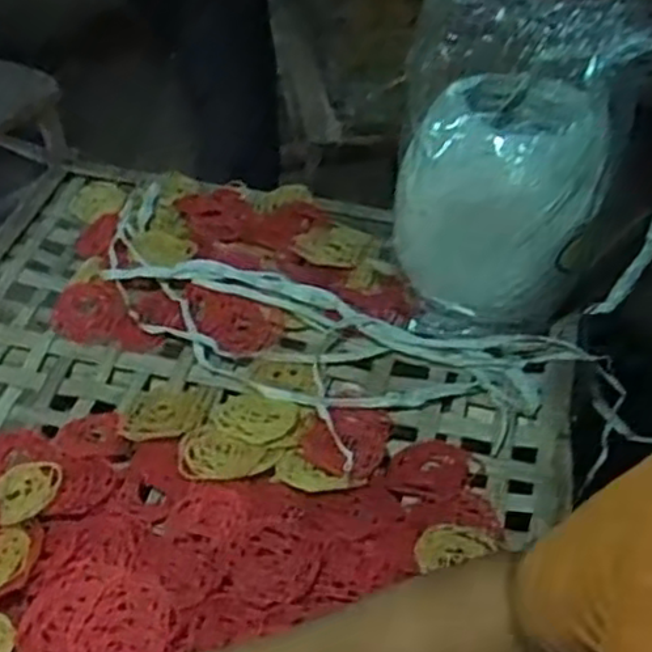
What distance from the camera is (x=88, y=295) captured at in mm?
848

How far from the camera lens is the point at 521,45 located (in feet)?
2.253

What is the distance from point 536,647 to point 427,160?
402mm

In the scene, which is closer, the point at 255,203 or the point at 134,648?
the point at 134,648

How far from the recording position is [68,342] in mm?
824

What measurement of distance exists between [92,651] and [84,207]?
1.706ft

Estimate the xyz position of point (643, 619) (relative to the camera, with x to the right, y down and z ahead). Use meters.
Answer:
(0.116, 0.108, 0.331)

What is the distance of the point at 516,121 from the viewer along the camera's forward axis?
708 millimetres

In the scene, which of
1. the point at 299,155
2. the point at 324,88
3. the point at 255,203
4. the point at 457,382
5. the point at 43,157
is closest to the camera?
the point at 457,382

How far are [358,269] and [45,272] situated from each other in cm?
31.6

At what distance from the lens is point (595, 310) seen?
0.834 meters

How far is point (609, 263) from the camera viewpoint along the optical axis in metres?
0.794

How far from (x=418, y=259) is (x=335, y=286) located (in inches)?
4.27

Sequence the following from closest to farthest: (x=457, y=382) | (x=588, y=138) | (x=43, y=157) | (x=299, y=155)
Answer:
(x=588, y=138) → (x=457, y=382) → (x=299, y=155) → (x=43, y=157)

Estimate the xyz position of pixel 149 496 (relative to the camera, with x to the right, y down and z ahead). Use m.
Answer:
(-0.136, 0.132, 0.687)

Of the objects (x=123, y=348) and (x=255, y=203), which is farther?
(x=255, y=203)

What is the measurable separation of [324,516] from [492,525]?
125 millimetres

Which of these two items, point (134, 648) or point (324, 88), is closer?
point (134, 648)

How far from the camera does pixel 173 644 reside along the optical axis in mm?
578

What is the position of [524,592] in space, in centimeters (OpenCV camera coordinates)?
(10.2, 13.7, 46.2)

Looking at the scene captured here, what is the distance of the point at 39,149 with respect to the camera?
2513mm

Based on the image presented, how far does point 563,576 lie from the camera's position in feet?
1.379

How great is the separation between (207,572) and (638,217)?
45.4cm
